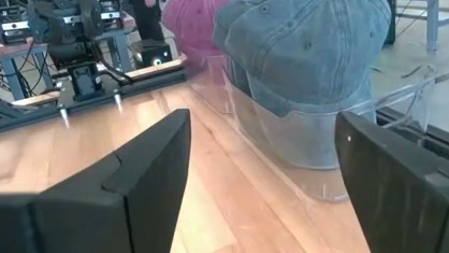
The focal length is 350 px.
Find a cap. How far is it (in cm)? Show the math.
Location: (304, 40)
Edge pixels: (248, 77), (389, 21)
Apparent size = √((389 - 248)² + (77 - 21)²) = 152 px
Actual size ≈ 15.9 cm
Distance = focal length × actual size / apparent size = 350 × 15.9 / 152 = 36.6 cm
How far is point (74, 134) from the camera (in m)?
0.603
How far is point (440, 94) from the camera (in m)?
2.363
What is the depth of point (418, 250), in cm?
6.9
